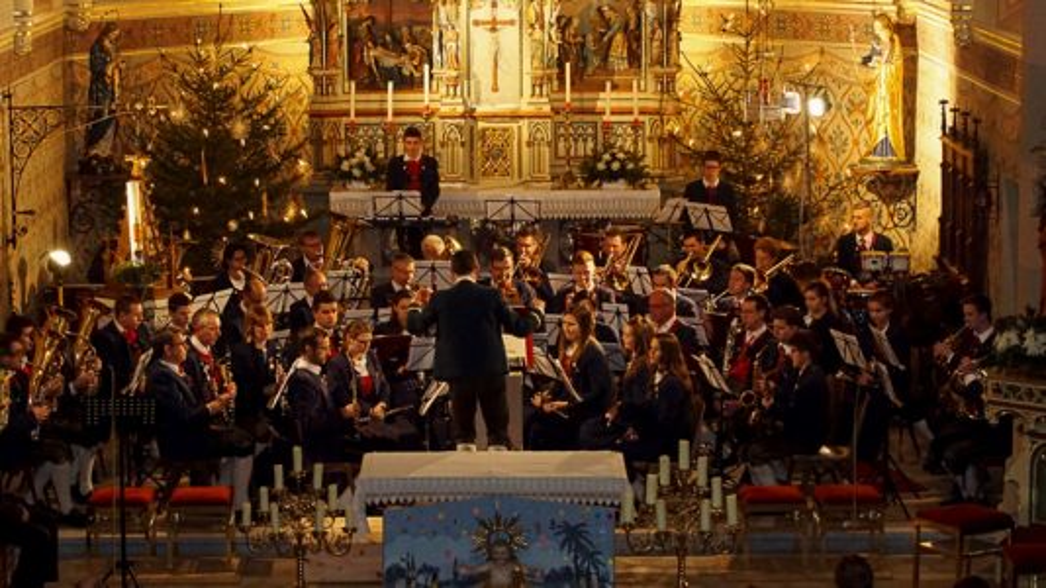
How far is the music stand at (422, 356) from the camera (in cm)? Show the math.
Edge pixels: (420, 337), (420, 372)
Actual size: about 26.4 cm
Size in pixels = 372 - 337 = 35 px
Focal length: about 3300 px
Depth = focal length * actual size / size in pixels = 3300 * 26.4 / 35 = 2489.1 cm
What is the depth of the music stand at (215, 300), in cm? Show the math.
Edge pixels: (192, 301), (233, 292)
Actual size: about 34.0 cm
Size in pixels = sqrt((233 - 192)^2 + (301 - 292)^2) = 42 px
Depth = focal length * actual size / size in pixels = 3300 * 34.0 / 42 = 2671.4 cm
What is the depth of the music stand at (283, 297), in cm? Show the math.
Edge pixels: (265, 295), (306, 294)
Actual size: about 33.8 cm
Size in pixels = sqrt((306 - 265)^2 + (295 - 294)^2) = 41 px
Depth = focal length * actual size / size in pixels = 3300 * 33.8 / 41 = 2720.5 cm
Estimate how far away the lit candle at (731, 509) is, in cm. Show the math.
Edge pixels: (731, 493), (732, 526)
Actual size: about 21.2 cm
Size in pixels = sqrt((732 - 731)^2 + (526 - 493)^2) = 33 px
Depth = focal length * actual size / size in pixels = 3300 * 21.2 / 33 = 2120.0 cm
